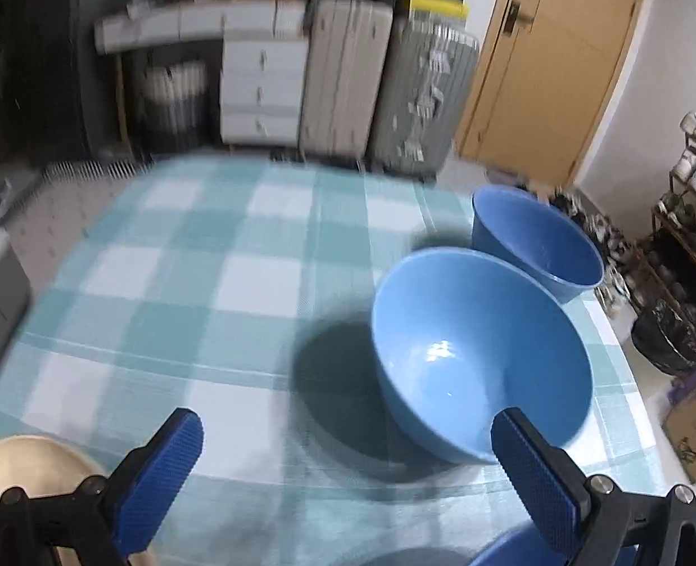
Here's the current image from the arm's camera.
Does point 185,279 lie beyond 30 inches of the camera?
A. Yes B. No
B.
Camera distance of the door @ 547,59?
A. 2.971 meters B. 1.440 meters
B.
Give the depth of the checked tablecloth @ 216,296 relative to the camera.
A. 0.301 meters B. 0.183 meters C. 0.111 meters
A.
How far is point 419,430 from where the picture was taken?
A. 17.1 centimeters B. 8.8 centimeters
A.
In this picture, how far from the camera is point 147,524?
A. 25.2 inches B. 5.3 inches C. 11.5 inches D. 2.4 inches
D.
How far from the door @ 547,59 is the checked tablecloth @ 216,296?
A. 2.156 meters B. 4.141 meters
A.
